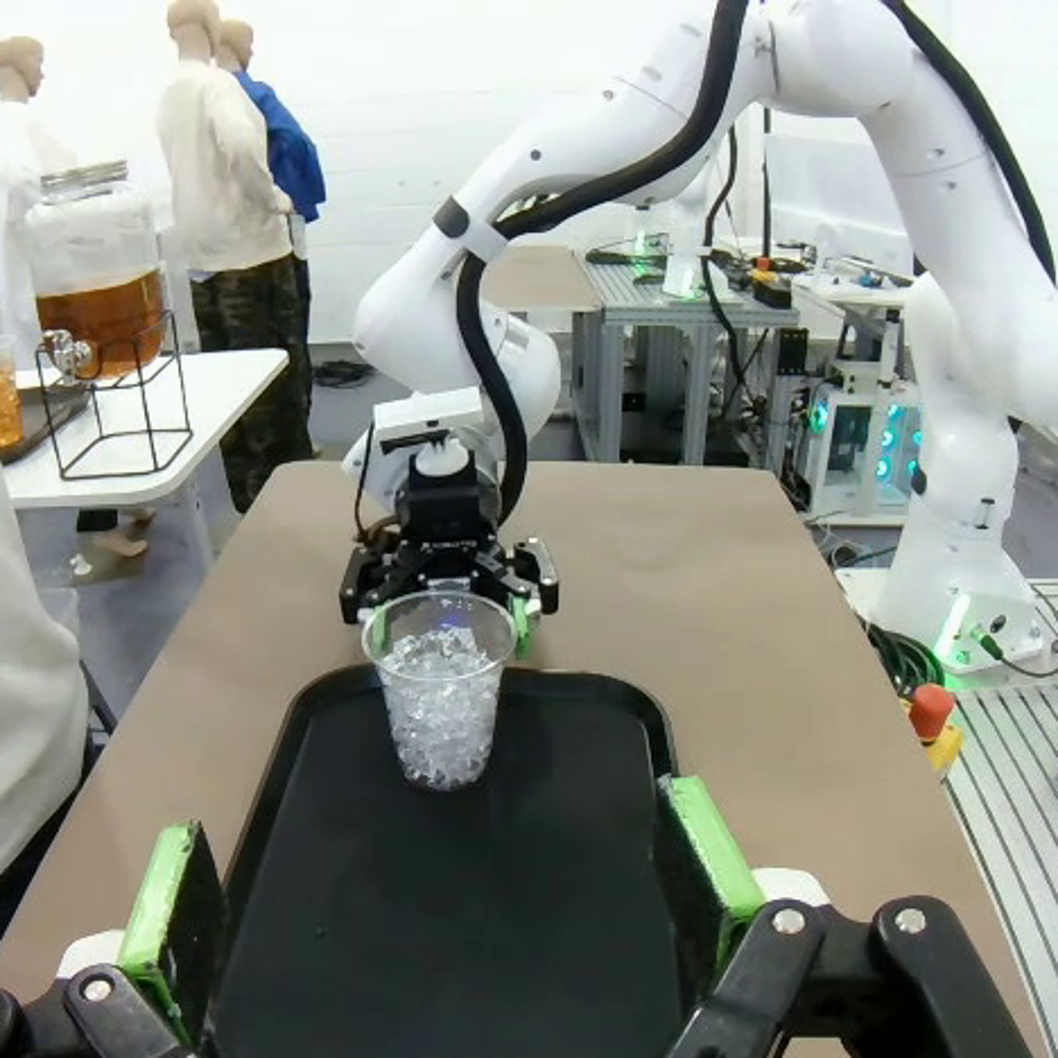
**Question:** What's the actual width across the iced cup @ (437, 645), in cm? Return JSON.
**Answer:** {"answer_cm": 7.3}

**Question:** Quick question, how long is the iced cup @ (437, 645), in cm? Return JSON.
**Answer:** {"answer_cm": 12.1}

